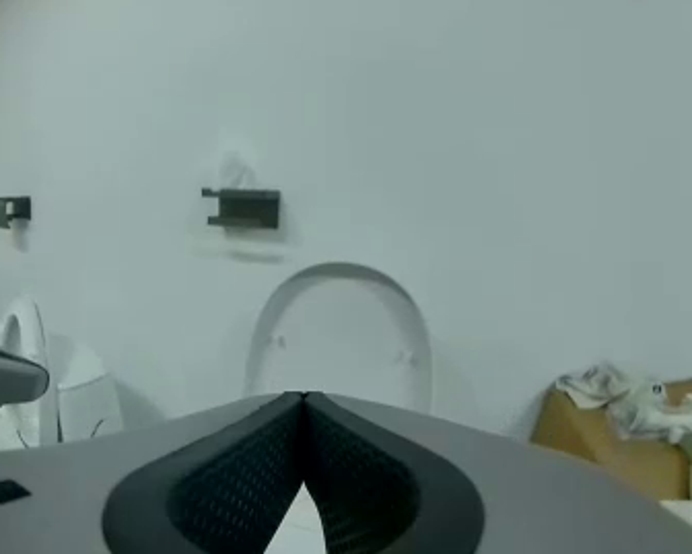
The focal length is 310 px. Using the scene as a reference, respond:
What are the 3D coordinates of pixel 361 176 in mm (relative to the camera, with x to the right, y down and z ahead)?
(37, -224, 673)

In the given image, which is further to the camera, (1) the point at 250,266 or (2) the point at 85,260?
(2) the point at 85,260

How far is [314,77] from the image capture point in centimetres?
62.9

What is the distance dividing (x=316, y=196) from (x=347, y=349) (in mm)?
347

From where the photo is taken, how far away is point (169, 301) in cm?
83.6

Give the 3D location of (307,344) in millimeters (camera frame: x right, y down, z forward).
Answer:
(-73, 133, 602)

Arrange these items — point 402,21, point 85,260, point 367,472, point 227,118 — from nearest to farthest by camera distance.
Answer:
point 367,472 → point 402,21 → point 227,118 → point 85,260

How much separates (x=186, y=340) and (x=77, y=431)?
399mm

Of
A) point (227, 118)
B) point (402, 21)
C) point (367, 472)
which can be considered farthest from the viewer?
point (227, 118)

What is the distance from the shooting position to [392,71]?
60.4 cm

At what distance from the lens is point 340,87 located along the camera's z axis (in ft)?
2.062

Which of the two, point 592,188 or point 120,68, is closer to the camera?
point 592,188

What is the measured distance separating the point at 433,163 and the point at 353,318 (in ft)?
1.218

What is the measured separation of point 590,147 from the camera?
22.73 inches

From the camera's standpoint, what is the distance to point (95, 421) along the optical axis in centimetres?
66.6

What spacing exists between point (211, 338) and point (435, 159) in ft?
2.466

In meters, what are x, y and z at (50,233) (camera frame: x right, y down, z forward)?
(-1.114, -0.135, 0.875)

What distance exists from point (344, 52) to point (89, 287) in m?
1.100

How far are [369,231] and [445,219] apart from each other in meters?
0.171

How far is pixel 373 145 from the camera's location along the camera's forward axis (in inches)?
25.66

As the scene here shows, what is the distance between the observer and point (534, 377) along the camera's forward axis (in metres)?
0.727

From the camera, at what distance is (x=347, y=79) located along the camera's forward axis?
622 millimetres

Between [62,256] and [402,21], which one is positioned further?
[62,256]
